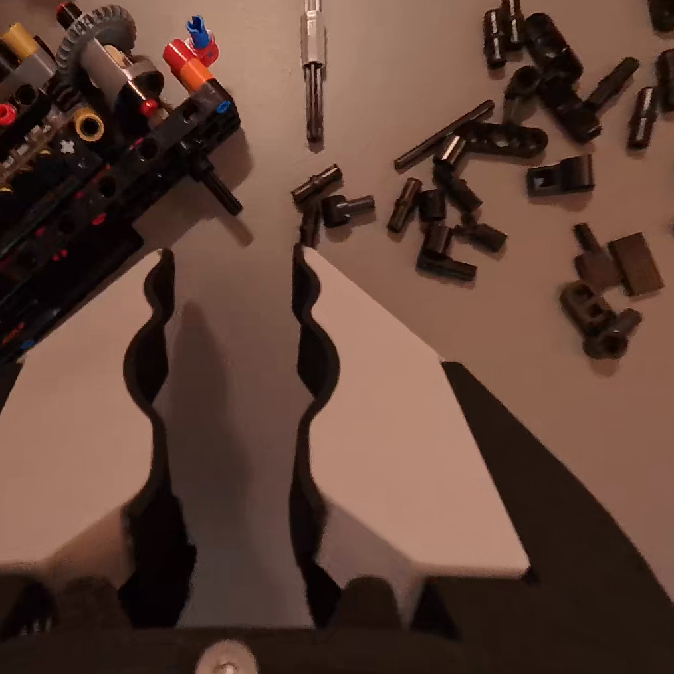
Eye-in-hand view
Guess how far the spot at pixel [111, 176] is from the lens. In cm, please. 14.1 cm
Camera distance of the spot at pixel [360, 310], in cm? 10.9 cm
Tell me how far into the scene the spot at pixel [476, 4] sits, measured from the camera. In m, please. 0.167 m
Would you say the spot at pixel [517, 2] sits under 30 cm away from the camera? Yep
